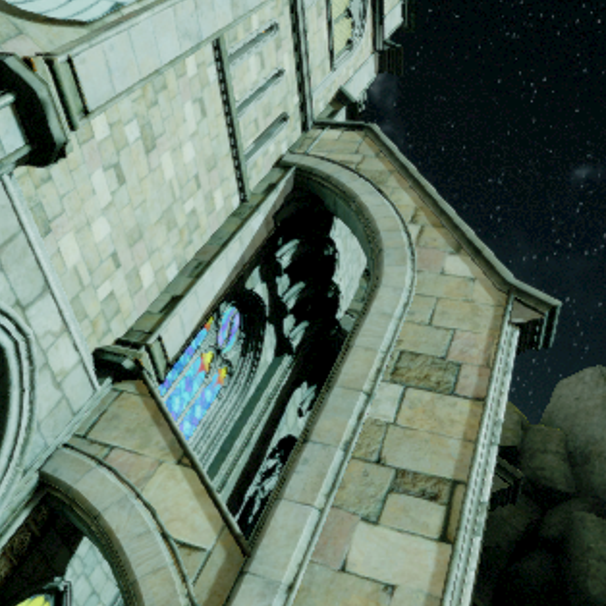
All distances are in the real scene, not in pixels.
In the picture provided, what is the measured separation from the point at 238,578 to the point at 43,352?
357 centimetres

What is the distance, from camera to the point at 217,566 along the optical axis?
6511 mm

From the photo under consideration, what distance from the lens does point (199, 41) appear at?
9466mm

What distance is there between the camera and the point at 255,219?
40.1 ft

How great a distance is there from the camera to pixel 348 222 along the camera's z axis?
12.5m

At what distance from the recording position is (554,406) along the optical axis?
21.0 meters

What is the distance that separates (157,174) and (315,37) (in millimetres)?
7170

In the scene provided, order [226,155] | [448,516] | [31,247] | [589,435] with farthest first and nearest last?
[589,435]
[226,155]
[31,247]
[448,516]

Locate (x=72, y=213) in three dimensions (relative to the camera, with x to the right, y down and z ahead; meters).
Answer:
(-3.03, -1.17, 8.23)

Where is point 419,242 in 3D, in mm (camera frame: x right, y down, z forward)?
(2076, -1065, 10904)

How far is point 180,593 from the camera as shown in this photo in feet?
20.6

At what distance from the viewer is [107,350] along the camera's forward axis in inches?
355

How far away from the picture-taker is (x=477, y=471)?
707 centimetres

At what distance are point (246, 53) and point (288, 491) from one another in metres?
8.54

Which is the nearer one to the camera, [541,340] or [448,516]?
[448,516]

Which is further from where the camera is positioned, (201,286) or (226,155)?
(226,155)

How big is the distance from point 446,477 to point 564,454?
13.8 m

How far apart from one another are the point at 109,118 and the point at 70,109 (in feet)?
5.27

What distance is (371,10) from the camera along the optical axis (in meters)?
18.6

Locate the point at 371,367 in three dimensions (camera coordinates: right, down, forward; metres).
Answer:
(0.95, 0.90, 8.45)

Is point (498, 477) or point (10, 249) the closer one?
point (10, 249)

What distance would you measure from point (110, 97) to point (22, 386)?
3702mm

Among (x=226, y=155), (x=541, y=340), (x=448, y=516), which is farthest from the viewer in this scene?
(x=226, y=155)
